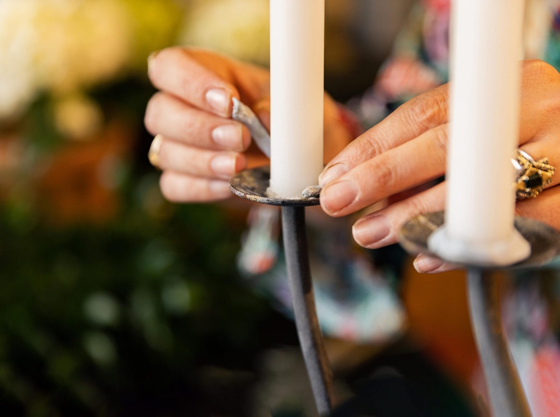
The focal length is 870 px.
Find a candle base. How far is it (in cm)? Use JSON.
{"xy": [479, 250], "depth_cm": 28.6}
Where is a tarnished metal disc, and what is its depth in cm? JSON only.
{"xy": [260, 186], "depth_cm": 36.9}
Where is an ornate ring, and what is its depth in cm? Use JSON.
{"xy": [531, 175], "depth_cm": 37.8}
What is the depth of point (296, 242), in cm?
36.5
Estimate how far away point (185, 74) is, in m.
0.55
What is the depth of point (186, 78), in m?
0.54
